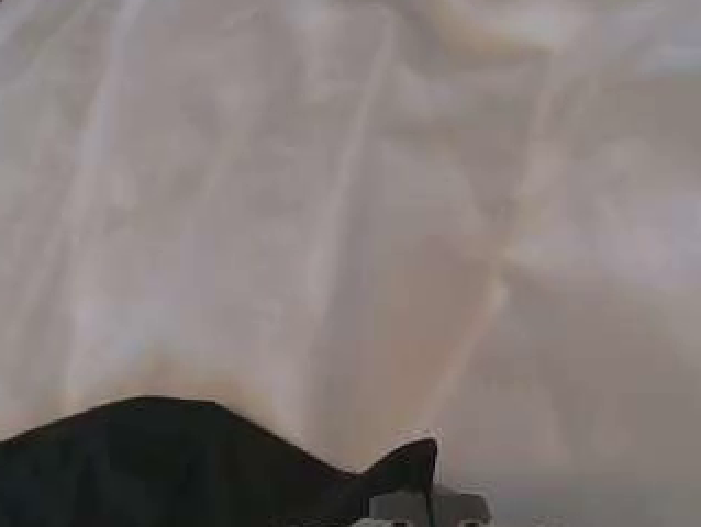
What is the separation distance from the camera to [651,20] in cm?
37.0

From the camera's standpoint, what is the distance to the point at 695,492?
22.3 cm

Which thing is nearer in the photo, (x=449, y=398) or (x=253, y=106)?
(x=449, y=398)

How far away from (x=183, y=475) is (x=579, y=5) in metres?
0.280

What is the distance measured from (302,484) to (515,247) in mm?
124

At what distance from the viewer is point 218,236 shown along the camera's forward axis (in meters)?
0.469

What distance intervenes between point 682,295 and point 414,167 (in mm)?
164

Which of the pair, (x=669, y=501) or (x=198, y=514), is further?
(x=198, y=514)

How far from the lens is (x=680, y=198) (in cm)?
30.0

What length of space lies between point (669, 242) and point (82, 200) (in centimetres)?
43.0

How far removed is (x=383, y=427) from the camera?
0.317 metres

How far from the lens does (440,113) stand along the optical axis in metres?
0.425

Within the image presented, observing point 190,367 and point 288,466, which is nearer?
point 288,466

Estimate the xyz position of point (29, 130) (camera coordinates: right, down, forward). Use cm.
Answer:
(-28.7, -11.8, 78.7)

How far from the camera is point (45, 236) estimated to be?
609 millimetres

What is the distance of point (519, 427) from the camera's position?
276 mm

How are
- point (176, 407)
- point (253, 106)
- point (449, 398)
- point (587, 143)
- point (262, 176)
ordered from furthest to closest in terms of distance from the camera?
point (253, 106) > point (262, 176) > point (176, 407) > point (587, 143) > point (449, 398)

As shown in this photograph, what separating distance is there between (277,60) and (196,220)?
0.132m

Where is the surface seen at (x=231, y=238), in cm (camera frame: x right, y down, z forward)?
(-6.2, -1.3, 46.0)

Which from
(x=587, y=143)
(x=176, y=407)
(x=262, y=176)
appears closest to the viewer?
(x=587, y=143)

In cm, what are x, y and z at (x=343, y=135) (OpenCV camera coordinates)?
(-0.3, -6.7, 46.0)

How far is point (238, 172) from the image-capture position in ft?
1.639

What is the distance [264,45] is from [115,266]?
7.22 inches
